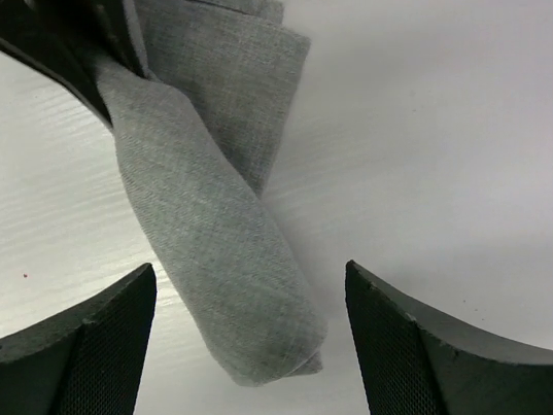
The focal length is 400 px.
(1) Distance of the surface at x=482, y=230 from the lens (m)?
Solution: That's 0.207 m.
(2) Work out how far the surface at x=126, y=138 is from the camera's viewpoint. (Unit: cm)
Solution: About 16.6 cm from the camera.
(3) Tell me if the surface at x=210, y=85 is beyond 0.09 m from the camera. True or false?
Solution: True.
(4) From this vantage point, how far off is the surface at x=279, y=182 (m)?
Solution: It's about 0.207 m away.
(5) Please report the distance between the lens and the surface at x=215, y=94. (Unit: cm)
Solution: Depth: 20.4 cm.
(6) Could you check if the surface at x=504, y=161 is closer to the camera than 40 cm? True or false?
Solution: True.
